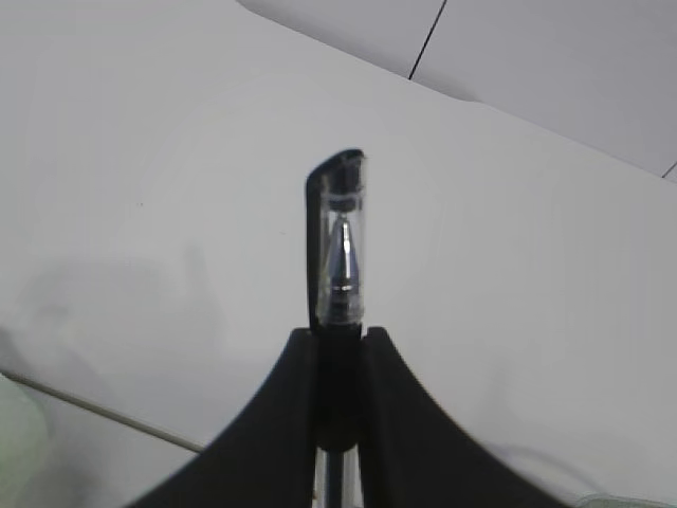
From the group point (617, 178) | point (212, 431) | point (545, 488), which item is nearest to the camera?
point (212, 431)

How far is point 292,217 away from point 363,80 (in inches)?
11.81

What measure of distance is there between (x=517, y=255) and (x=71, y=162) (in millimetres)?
429

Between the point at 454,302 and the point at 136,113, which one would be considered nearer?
the point at 454,302

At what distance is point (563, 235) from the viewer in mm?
586

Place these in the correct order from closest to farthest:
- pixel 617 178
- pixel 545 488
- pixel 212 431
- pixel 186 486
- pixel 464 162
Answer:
1. pixel 186 486
2. pixel 212 431
3. pixel 545 488
4. pixel 464 162
5. pixel 617 178

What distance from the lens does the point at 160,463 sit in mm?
301

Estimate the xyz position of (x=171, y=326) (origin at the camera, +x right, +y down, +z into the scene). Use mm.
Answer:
(-117, 65, 363)

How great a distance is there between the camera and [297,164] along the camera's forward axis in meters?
0.53

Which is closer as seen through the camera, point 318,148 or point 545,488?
point 545,488

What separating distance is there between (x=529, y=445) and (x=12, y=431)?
33.1cm

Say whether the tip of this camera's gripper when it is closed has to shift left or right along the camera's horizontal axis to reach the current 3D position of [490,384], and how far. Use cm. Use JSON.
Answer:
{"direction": "right", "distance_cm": 12.0}

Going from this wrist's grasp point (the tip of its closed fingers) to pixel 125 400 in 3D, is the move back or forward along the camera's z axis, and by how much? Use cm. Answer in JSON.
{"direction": "forward", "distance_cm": 19.8}

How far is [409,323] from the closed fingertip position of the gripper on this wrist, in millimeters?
319

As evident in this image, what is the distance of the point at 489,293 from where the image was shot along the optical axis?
486 millimetres

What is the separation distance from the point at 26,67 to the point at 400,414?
0.56 metres

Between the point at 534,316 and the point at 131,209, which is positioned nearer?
the point at 131,209

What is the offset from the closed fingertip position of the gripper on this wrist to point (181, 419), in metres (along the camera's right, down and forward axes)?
(-0.096, 0.089, 0.200)

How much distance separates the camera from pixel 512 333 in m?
0.46

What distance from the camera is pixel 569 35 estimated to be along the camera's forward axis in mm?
664

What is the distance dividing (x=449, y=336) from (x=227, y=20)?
51.1 cm

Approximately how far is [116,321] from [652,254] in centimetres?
57.6

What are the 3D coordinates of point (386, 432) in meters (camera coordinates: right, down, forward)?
(0.007, 0.029, 0.076)

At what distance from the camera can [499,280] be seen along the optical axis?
50.2 centimetres

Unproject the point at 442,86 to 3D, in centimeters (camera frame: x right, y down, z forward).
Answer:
(14.8, -21.2, 75.0)

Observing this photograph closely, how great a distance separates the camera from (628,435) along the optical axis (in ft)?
1.37

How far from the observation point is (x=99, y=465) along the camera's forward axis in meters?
0.29
